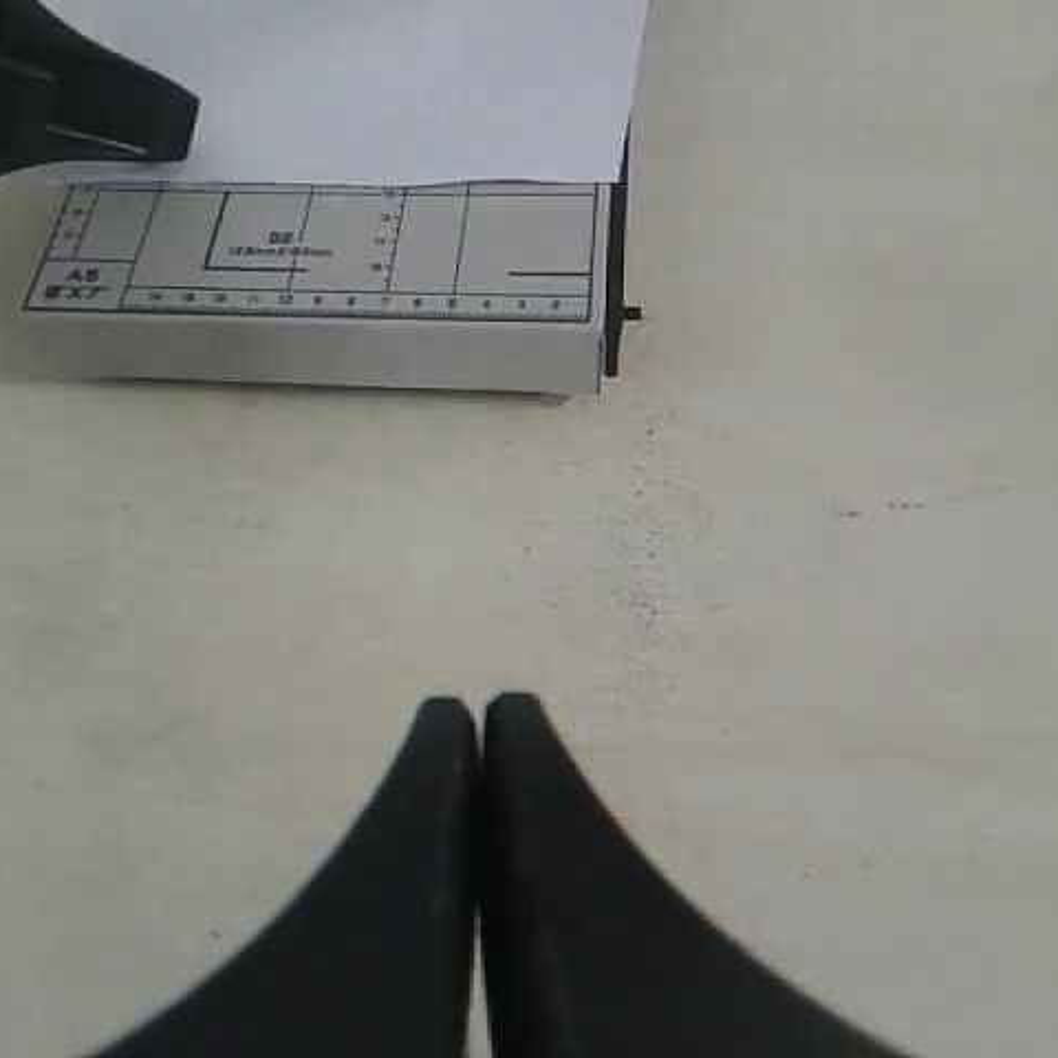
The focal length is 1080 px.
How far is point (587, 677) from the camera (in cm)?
29.3
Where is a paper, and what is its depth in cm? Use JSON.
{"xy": [382, 93], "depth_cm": 36.5}
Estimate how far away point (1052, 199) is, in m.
0.363
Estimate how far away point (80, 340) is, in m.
0.337
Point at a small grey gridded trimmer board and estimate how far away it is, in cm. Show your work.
Position in the image: (470, 285)
Opposite edges: (321, 383), (325, 189)
Apparent size = sqrt((325 - 321)**2 + (383 - 189)**2) = 194 px
Real size ~ 6.1 cm
Depth = focal length * real size / apparent size = 1080 * 6.1 / 194 = 34.0 cm
